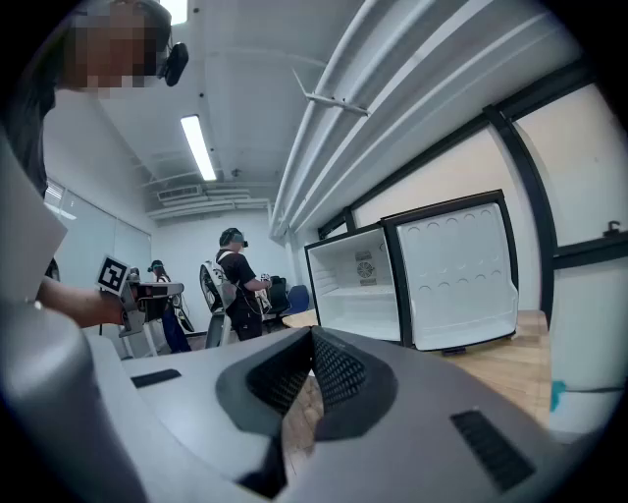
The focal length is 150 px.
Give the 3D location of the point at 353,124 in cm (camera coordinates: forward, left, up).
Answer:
(79.2, -27.1, 87.3)

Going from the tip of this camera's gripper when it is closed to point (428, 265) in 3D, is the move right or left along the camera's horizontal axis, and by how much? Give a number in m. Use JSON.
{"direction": "right", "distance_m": 0.348}

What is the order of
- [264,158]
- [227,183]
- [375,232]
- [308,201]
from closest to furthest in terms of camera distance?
[375,232] < [308,201] < [264,158] < [227,183]

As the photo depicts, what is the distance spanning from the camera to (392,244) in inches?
16.54

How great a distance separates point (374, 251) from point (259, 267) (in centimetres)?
281.1

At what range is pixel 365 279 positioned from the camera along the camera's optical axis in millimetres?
748

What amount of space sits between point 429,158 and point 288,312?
9.335ft

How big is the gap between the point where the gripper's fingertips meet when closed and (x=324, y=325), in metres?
0.686

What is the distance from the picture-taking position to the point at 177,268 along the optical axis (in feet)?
8.046

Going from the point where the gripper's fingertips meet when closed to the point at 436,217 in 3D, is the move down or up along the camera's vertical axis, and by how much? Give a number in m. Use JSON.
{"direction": "up", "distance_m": 0.161}

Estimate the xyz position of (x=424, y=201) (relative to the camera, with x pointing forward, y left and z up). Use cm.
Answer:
(96.2, -86.2, 40.6)

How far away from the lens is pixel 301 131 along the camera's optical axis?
2.718 feet

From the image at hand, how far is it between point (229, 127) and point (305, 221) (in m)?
1.836

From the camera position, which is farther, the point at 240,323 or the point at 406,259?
the point at 240,323

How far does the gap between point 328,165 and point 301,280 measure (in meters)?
2.298

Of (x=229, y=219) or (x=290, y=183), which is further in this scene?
(x=229, y=219)

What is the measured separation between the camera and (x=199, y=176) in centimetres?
214.8

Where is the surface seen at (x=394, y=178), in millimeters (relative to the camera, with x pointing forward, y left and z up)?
(1125, -715, 666)

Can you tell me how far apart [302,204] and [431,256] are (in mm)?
1863

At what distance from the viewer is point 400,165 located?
100.6 cm

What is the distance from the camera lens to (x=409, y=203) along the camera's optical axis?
1.087 meters

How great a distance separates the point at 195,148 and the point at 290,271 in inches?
104.86

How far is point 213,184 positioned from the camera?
254.0 centimetres

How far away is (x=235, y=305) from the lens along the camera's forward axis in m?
1.153

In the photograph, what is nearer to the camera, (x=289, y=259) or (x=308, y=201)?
(x=308, y=201)

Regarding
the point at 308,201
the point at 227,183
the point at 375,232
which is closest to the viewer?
the point at 375,232

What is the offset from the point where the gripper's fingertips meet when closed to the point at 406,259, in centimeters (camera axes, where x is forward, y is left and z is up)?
(30.0, -29.0, 3.6)
